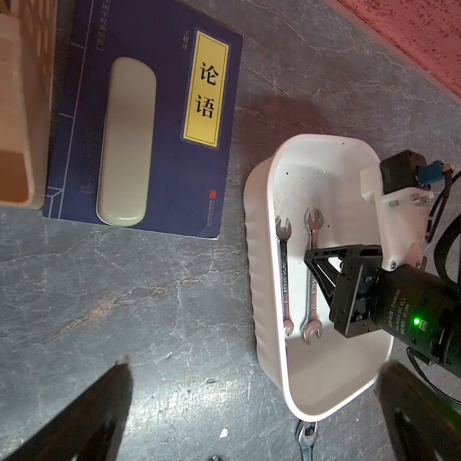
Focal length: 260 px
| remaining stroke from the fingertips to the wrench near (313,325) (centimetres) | 17.1 |
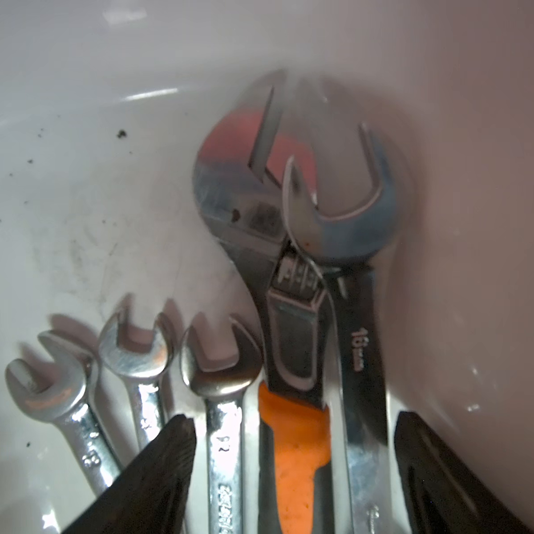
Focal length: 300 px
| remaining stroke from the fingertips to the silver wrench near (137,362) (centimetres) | 1.6 |
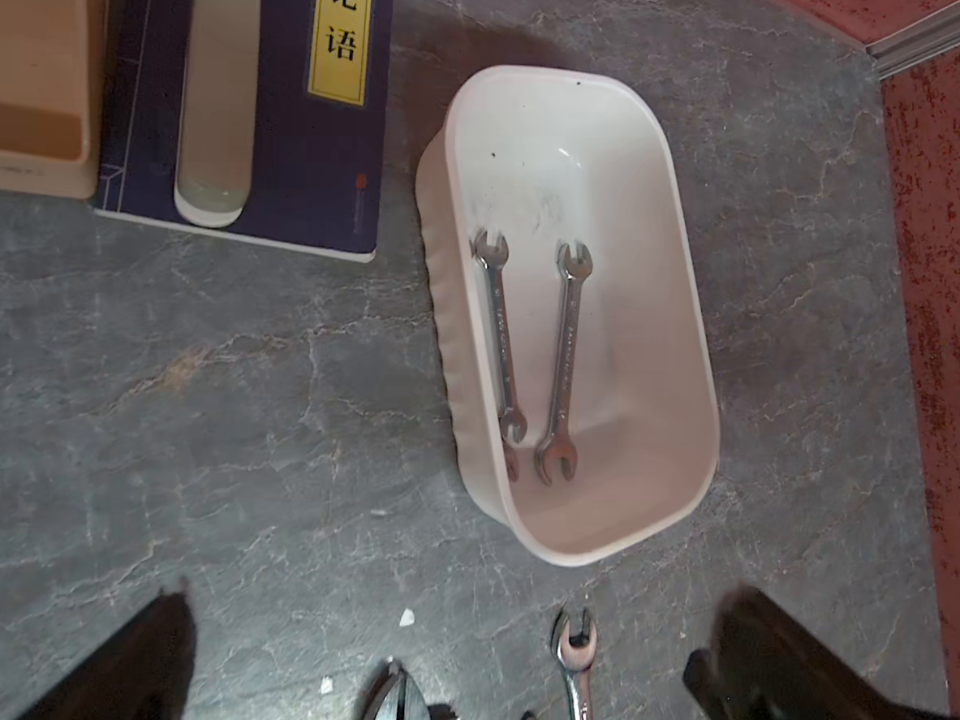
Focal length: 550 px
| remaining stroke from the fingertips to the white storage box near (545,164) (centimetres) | 31.7 |
